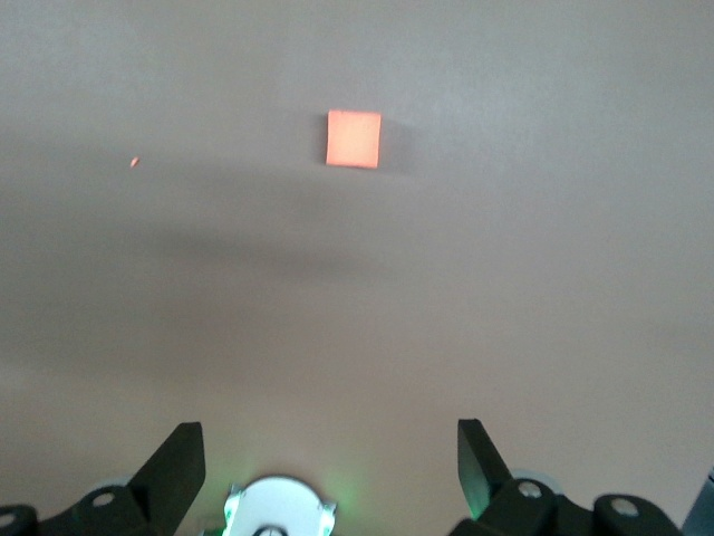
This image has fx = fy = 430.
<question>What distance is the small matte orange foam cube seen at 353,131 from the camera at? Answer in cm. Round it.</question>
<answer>about 54 cm</answer>
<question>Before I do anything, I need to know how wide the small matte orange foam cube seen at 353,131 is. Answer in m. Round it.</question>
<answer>about 0.06 m</answer>
